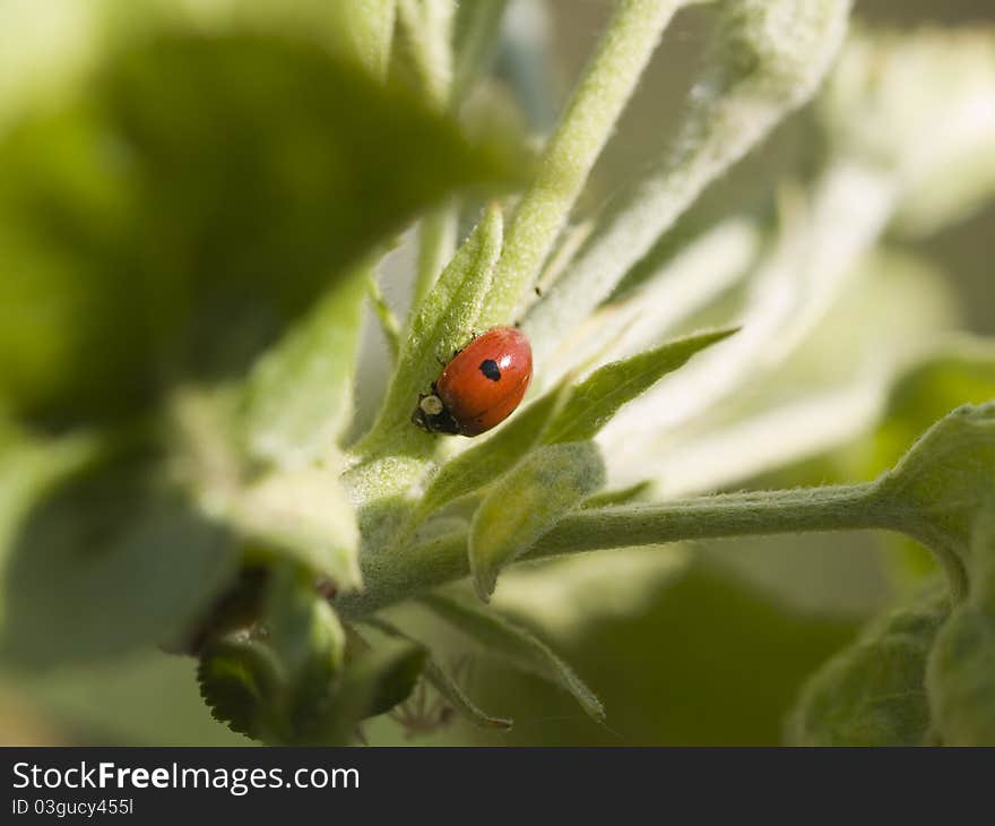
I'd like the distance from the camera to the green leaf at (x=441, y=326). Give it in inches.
2.7 in

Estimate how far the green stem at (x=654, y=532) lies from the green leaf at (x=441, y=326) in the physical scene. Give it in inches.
0.4 in

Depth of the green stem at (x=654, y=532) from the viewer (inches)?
2.7 in

